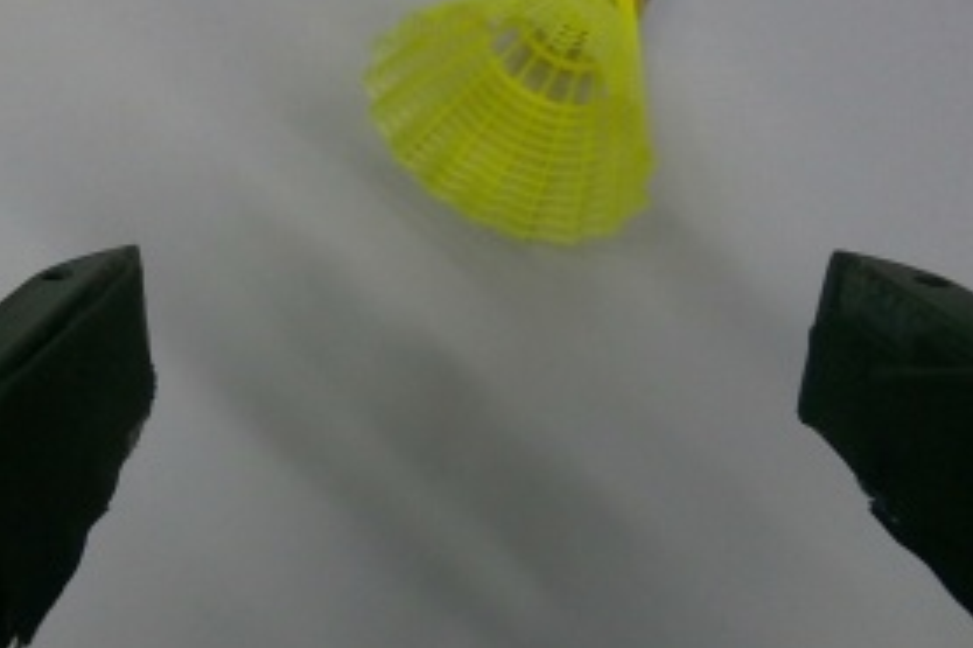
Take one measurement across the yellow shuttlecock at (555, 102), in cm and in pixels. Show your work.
Actual span ≈ 6.0 cm
Endpoints: (407, 170), (642, 63)
Apparent span = √((642 − 407)² + (170 − 63)²) = 258 px
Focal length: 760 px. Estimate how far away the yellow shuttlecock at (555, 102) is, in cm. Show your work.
Depth = focal length × actual span / apparent span = 760 × 6.0 / 258 = 17.7 cm
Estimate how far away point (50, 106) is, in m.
0.183
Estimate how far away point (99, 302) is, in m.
0.072
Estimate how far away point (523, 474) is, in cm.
17.4
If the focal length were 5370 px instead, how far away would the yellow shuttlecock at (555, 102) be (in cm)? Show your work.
Depth = focal length × actual span / apparent span = 5370 × 6.0 / 258 = 124.9 cm
